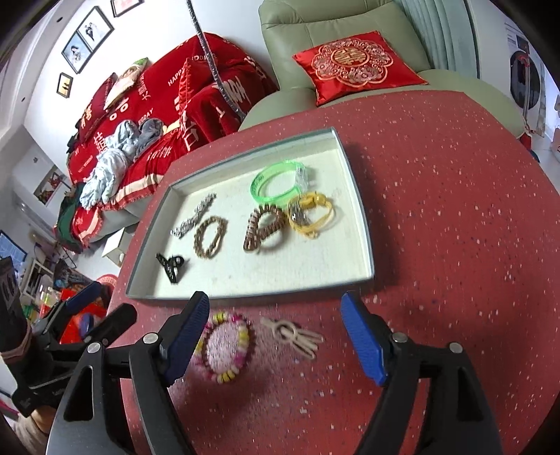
For my depth test, please say which of the red cushion at pixel (356, 66) and the grey-rimmed tray at pixel (364, 224) is the farther object.
(A) the red cushion (B) the grey-rimmed tray
-> A
For my depth test, please say which of the red speckled table at pixel (455, 209) and the red blanket at pixel (157, 116) is the farther object.
(A) the red blanket (B) the red speckled table
-> A
For my depth test, please say which of the point at (292, 293) and the point at (95, 179) is the farther object.
(A) the point at (292, 293) (B) the point at (95, 179)
-> B
For my depth test, please say which of the point at (181, 388) and the point at (252, 193) is the farther object.
(A) the point at (252, 193) (B) the point at (181, 388)
-> A
